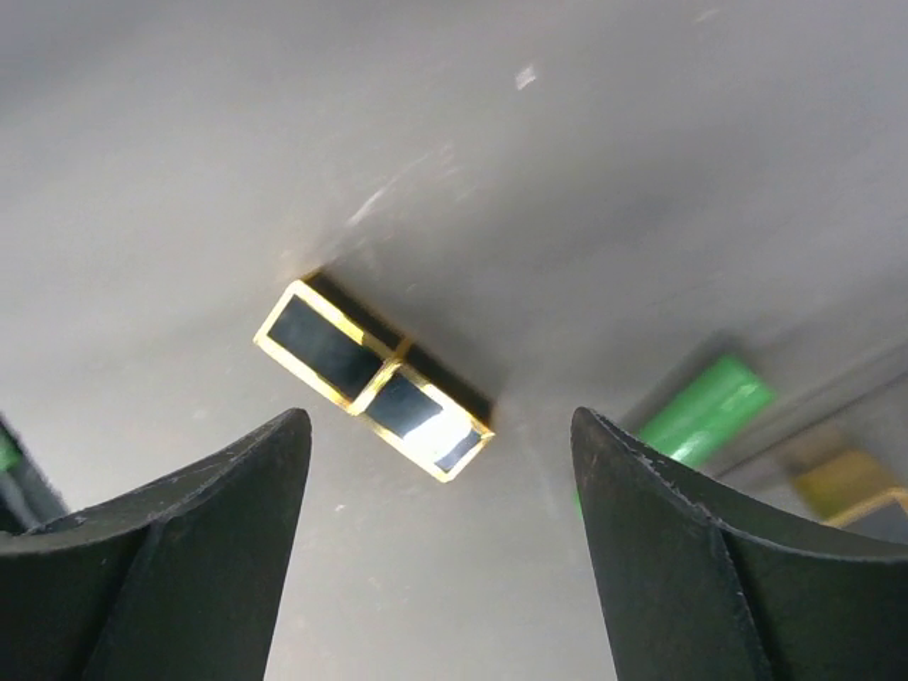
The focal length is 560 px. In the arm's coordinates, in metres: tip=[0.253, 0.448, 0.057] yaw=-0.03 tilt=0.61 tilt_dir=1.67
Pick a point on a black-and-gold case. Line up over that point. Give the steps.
Black-and-gold case: at (376, 382)
Spot straight below the gripper: (446, 394)
Offset right in the picture ≈ -0.021 m
Offset up in the picture ≈ 0.004 m
Picture right, in the arm's axes = (cos(yaw), sin(yaw)) = (cos(-0.03), sin(-0.03)) = (1.000, -0.030)
Picture up, in the arm's axes = (-sin(yaw), cos(yaw)) = (0.030, 1.000)
Move = offset right × picture right + offset up × picture up = -0.021 × (1.000, -0.030) + 0.004 × (0.030, 1.000) = (-0.021, 0.005) m
Goal = tip + move = (0.253, 0.448) + (-0.021, 0.005) = (0.232, 0.453) m
Distance to move = √((-0.021)² + 0.005²) = 0.022 m
Lined up to begin with (within 0.02 m)? 0.022 ≥ 0.02, so no
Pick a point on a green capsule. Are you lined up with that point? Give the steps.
Green capsule: at (707, 409)
Spot straight below the gripper: (446, 394)
Offset right in the picture ≈ 0.078 m
Offset up in the picture ≈ -0.002 m
Picture right, in the arm's axes = (cos(yaw), sin(yaw)) = (cos(-0.03), sin(-0.03)) = (1.000, -0.030)
Picture up, in the arm's axes = (-sin(yaw), cos(yaw)) = (0.030, 1.000)
Move = offset right × picture right + offset up × picture up = 0.078 × (1.000, -0.030) + (-0.002) × (0.030, 1.000) = (0.078, -0.004) m
Goal = tip + move = (0.253, 0.448) + (0.078, -0.004) = (0.331, 0.444) m
Distance to move = √(0.078² + (-0.004)²) = 0.078 m
Lined up (within 0.02 m)? 0.078 ≥ 0.02, so no
